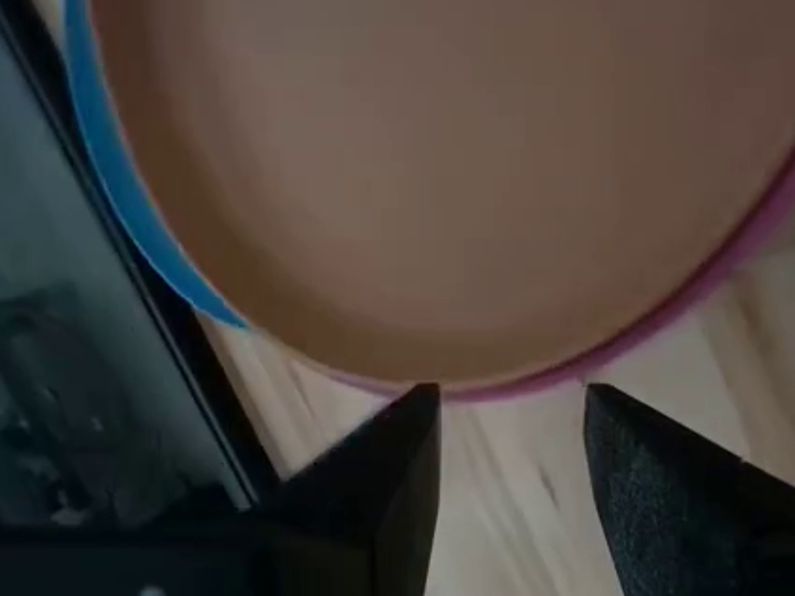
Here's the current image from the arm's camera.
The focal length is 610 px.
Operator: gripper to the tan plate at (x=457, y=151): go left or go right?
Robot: left
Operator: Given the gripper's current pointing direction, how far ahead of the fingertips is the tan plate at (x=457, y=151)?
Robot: roughly 0.080 meters
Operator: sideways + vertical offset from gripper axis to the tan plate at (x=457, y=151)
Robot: left: 0.014 meters / up: 0.039 meters
